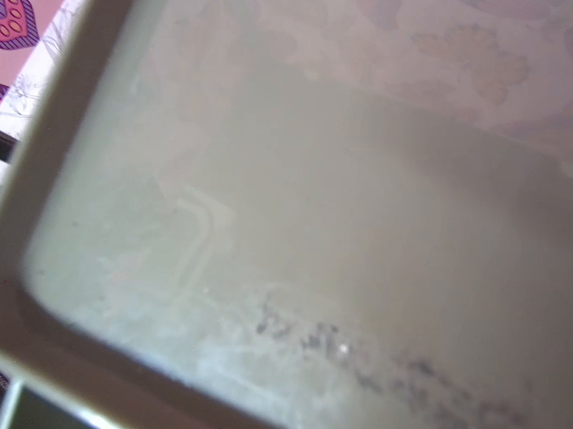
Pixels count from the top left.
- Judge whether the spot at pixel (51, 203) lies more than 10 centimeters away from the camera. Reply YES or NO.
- NO
